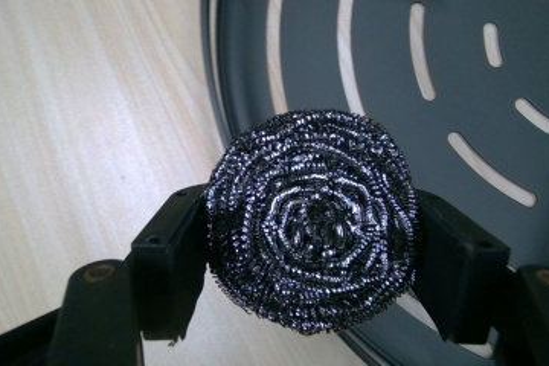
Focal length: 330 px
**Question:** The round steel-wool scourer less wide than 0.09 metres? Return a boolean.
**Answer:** true

